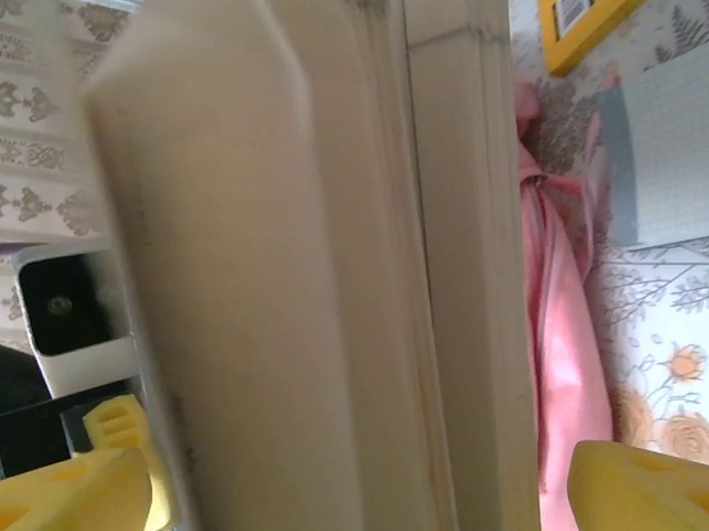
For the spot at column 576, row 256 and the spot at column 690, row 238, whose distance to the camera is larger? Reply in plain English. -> The spot at column 576, row 256 is further away.
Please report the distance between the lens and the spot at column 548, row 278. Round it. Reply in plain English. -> It's about 31cm away.
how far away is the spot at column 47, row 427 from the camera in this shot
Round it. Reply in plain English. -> I'd say 19cm.
